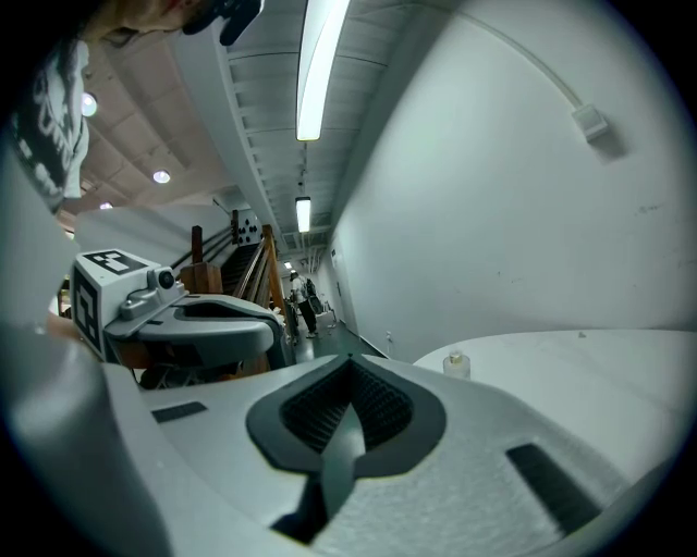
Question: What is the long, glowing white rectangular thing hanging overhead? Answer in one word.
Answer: Light

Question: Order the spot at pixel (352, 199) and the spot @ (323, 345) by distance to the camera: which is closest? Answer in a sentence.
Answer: That's the spot at pixel (352, 199).

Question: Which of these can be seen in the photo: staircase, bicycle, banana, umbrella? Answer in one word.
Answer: Staircase

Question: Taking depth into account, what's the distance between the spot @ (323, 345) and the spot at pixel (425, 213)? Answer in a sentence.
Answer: They're about 311.8 cm apart.

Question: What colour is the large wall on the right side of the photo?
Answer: The wall on the right is white.

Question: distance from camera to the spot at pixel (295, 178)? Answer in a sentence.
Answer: The depth is 212.8 cm.

